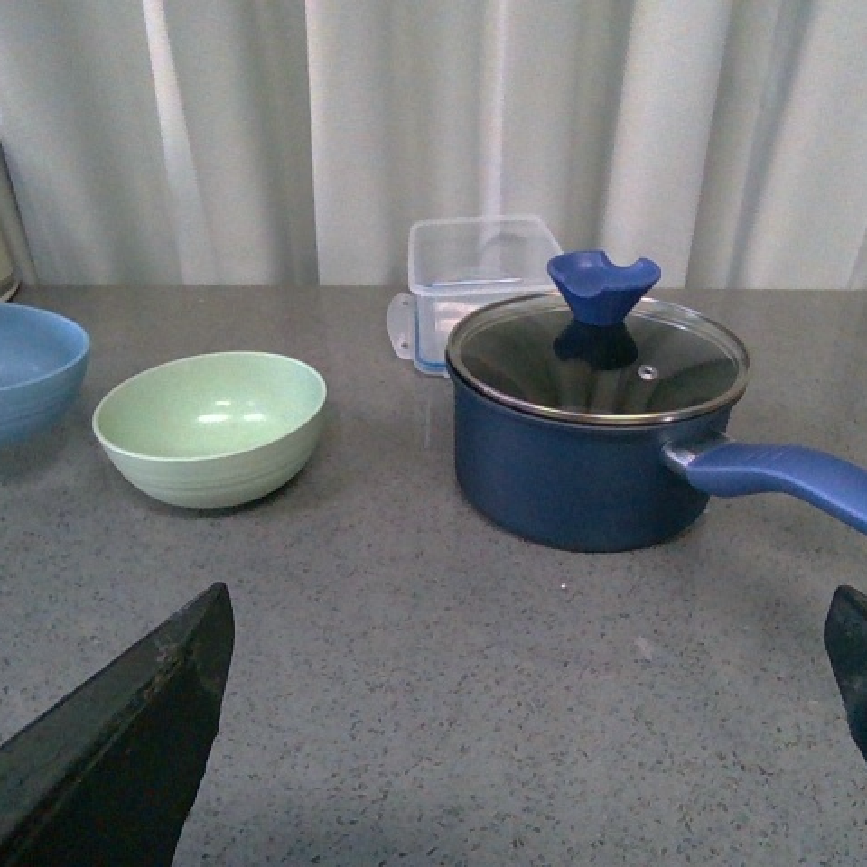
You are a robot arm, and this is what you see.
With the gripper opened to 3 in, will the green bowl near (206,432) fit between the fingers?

no

